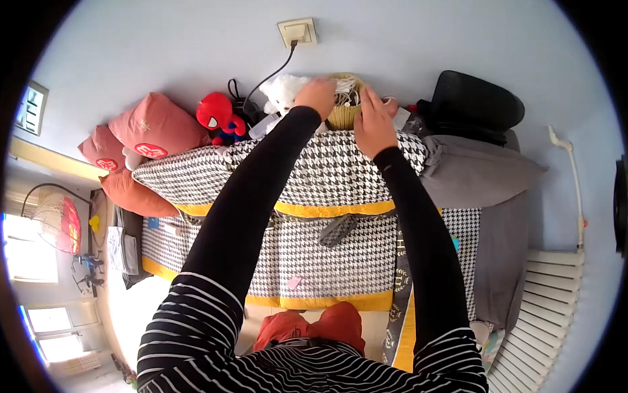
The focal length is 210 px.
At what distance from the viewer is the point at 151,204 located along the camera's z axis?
37.87 inches

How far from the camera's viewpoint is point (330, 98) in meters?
0.40

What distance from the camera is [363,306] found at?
92.1 centimetres

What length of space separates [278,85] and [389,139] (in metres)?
0.36

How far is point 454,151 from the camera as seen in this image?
479 mm

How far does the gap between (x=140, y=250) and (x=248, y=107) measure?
1.41 m

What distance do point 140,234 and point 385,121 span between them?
173.4 cm

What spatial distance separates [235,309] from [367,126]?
0.38 metres

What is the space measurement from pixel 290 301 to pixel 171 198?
2.615 ft

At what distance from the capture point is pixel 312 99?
379 millimetres

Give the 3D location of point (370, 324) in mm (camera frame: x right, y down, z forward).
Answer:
(412, 922, 1235)

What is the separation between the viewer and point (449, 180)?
54.1cm

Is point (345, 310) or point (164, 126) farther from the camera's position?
point (345, 310)

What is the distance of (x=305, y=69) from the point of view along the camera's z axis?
1.726ft

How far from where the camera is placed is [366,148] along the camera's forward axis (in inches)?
15.21

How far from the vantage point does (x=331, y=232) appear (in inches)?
38.75

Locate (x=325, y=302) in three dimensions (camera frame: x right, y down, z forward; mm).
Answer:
(58, 514, 910)

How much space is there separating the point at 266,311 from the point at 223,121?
4.309 feet

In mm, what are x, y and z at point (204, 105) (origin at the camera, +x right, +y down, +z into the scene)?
(-353, -296, 549)
